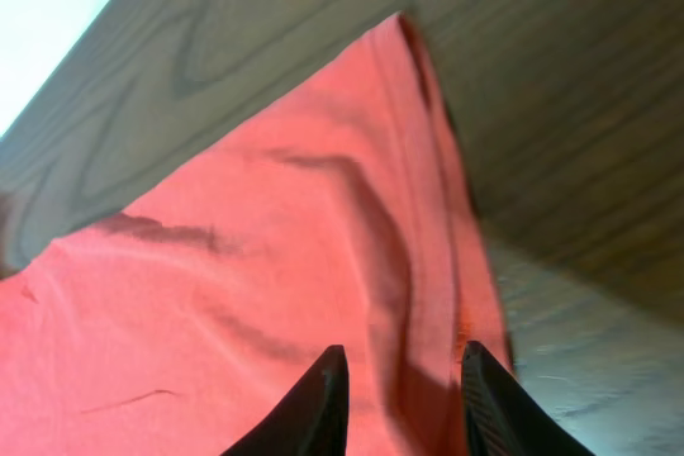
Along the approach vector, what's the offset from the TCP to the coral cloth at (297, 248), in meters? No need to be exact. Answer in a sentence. The fingertips would draw even with the coral cloth at (297, 248) after a forward move of 0.09 m.
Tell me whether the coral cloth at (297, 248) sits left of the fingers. yes
